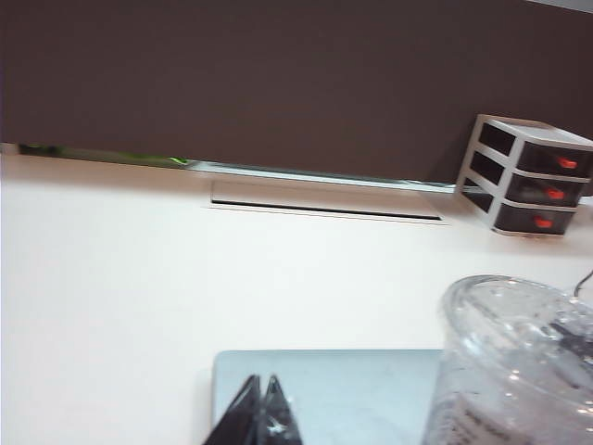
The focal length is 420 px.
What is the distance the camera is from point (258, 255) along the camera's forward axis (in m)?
0.501

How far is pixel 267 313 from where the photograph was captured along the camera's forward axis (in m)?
0.404

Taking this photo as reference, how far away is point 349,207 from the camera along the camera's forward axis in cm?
68.6

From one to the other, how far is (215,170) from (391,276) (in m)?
0.390

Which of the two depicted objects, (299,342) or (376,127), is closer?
(299,342)

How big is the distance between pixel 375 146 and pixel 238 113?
247 millimetres

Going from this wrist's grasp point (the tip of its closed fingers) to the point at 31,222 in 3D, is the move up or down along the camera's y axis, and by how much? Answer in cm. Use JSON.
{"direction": "up", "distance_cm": 3.9}

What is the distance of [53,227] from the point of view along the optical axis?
1.598 ft

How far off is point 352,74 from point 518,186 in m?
0.313

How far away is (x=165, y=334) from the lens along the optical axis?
0.359m

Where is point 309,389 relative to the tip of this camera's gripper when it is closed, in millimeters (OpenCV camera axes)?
(13, 81, 206)

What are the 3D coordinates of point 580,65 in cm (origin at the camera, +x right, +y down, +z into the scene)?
(47.6, -27.3, 72.7)

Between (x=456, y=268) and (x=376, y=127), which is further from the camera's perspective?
(x=376, y=127)

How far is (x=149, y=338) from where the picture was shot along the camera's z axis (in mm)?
351

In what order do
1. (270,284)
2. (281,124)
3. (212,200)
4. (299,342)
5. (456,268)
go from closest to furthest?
(299,342), (270,284), (456,268), (212,200), (281,124)

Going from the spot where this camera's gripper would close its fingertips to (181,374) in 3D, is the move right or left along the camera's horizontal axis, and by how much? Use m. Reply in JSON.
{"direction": "left", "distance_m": 0.085}

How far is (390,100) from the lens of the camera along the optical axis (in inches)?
28.10

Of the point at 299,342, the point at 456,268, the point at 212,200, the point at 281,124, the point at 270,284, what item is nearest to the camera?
the point at 299,342

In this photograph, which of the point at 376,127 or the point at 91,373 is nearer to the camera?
the point at 91,373

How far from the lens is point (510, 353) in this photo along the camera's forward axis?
0.179 meters

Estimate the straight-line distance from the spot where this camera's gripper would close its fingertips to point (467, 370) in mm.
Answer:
127

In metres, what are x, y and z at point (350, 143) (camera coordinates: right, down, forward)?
(0.082, -0.142, 0.743)

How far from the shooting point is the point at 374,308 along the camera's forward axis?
44.0 cm

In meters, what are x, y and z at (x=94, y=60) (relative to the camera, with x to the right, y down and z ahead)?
(-0.312, -0.242, 0.628)

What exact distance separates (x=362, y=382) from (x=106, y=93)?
0.581m

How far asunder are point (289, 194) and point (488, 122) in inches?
14.15

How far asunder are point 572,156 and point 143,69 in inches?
25.85
